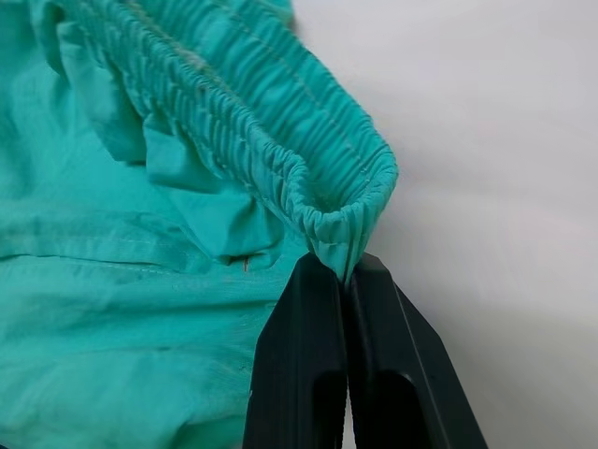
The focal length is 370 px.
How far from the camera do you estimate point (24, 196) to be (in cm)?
15.5

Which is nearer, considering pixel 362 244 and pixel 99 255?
pixel 362 244

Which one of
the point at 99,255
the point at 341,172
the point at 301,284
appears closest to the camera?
the point at 301,284

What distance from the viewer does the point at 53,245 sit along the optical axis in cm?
14.4

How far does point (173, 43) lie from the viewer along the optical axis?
0.11 metres

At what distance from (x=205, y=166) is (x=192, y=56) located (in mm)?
36

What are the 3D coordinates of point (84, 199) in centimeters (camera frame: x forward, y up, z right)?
(15.1, 1.0, -8.8)

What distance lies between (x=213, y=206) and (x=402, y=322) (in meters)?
0.08

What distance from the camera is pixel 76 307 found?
125 mm

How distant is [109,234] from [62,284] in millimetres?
24

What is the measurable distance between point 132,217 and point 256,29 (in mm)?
85

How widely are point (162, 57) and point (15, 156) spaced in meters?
0.11

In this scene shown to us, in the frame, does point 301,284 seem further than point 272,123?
No

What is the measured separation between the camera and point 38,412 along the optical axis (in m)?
0.11

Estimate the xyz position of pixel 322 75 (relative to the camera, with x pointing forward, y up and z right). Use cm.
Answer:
(10.1, 4.1, 0.7)

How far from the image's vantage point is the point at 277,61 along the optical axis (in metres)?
0.11

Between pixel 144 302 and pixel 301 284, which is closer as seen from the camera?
pixel 301 284

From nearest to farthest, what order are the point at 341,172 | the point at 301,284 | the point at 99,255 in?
the point at 301,284 < the point at 341,172 < the point at 99,255

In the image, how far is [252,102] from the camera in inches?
4.31

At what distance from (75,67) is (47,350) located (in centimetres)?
11.2

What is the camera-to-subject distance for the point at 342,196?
0.313 ft

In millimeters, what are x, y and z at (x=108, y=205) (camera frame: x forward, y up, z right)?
(149, 7, -76)

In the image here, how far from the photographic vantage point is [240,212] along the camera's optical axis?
4.81 inches
